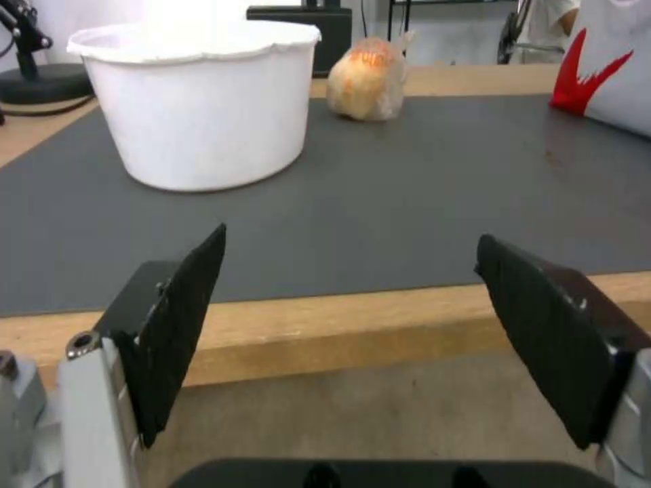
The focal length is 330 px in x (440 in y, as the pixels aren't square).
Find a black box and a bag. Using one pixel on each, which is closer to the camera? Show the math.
Black box: at (333, 21), depth ≈ 61.9 cm
Bag: at (367, 78), depth ≈ 40.8 cm
Comparison: 40.8 < 61.9
Closer: bag
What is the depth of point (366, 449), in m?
1.02
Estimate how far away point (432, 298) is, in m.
0.21
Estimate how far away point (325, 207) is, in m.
0.28
